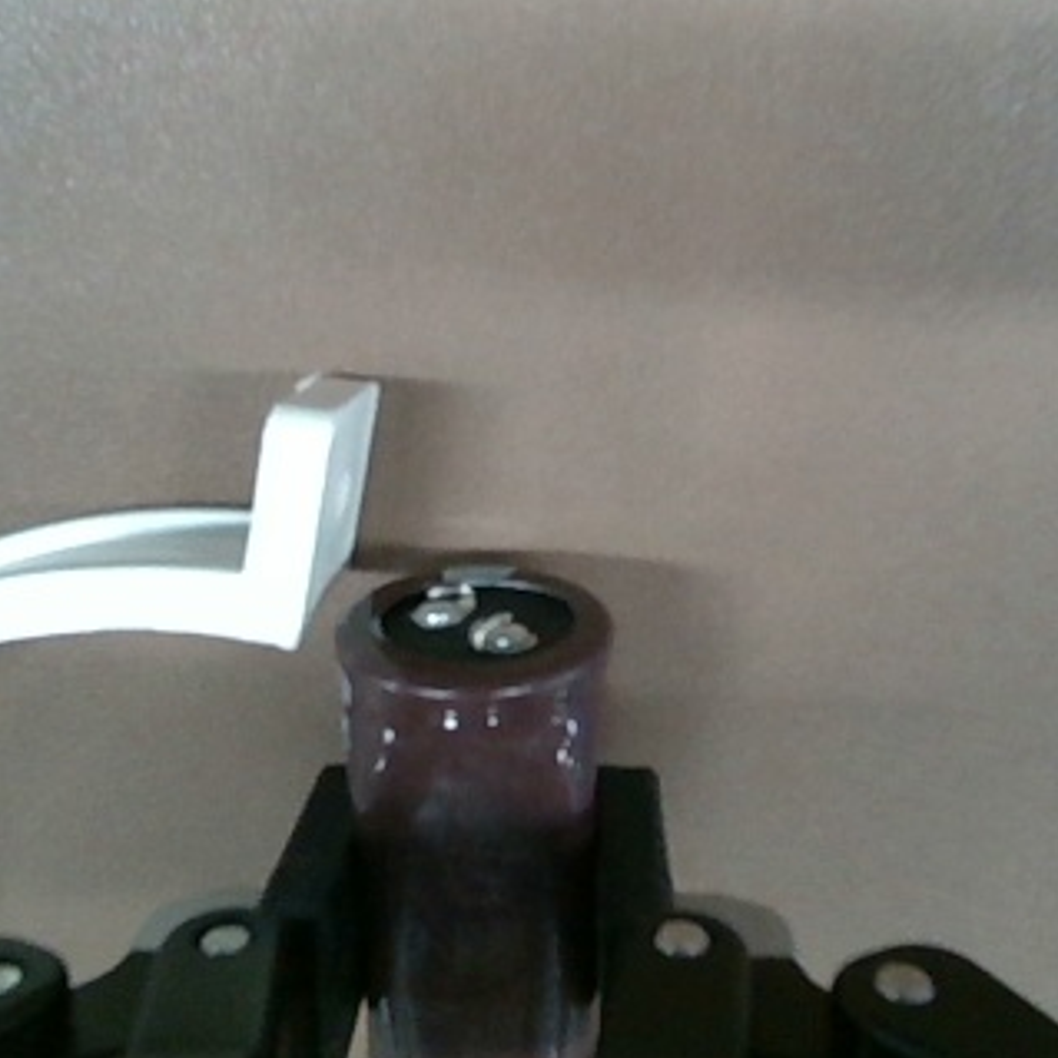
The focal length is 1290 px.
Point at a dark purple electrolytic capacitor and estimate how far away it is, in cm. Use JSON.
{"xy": [475, 661], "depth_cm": 13.3}
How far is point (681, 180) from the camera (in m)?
0.15
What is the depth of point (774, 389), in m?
0.15
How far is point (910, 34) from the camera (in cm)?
14.1
